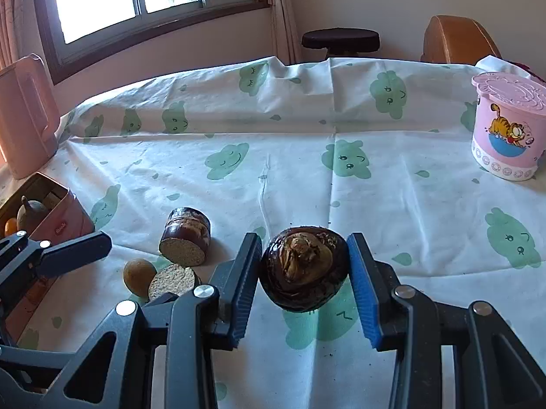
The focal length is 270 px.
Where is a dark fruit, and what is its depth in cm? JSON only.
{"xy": [304, 265], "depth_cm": 10.1}
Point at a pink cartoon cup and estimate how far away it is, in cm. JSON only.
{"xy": [517, 113], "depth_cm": 17.0}
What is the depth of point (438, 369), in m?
0.04
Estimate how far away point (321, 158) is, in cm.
25.9
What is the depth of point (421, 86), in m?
0.29
